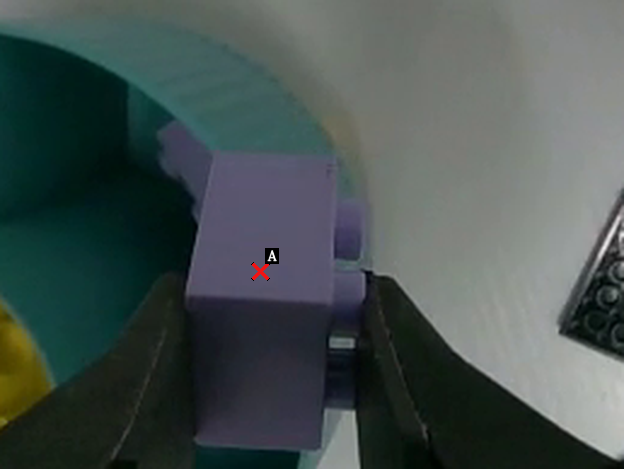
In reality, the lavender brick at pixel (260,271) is 19 mm wide.
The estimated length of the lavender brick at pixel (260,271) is 44 mm.
